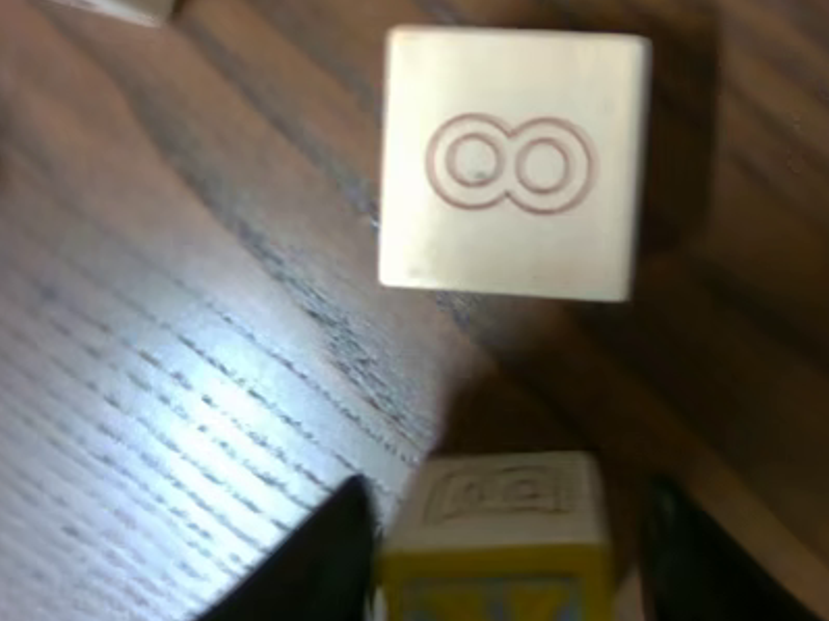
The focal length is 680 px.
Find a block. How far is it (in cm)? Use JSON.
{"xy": [514, 123], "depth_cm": 7.7}
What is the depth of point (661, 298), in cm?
10.8
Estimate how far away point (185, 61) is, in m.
0.109
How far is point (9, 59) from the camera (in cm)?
11.0
